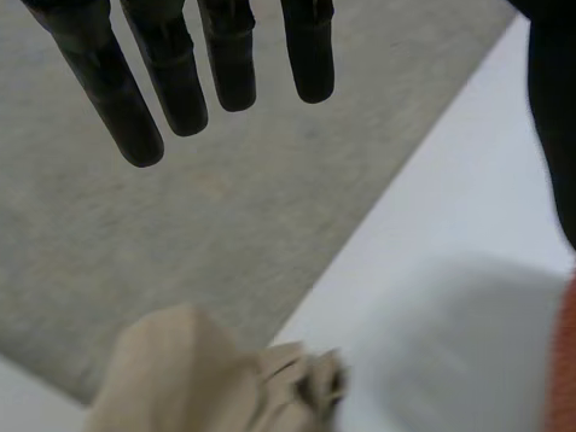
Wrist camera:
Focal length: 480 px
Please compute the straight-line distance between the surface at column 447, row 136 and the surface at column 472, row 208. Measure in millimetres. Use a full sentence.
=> The 3D distance between the surface at column 447, row 136 and the surface at column 472, row 208 comes to 169 millimetres.
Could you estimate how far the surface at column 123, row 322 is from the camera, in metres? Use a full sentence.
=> The camera is separated from the surface at column 123, row 322 by 0.486 metres.
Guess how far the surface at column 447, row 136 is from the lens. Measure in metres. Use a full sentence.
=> The surface at column 447, row 136 appears at a camera distance of 0.443 metres.
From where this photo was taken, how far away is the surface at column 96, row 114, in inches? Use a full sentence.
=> The range from the camera to the surface at column 96, row 114 is 18.5 inches.
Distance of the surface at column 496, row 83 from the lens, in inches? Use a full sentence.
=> Measured from the camera, the surface at column 496, row 83 is 16.4 inches away.
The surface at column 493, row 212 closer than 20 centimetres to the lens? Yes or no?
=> no
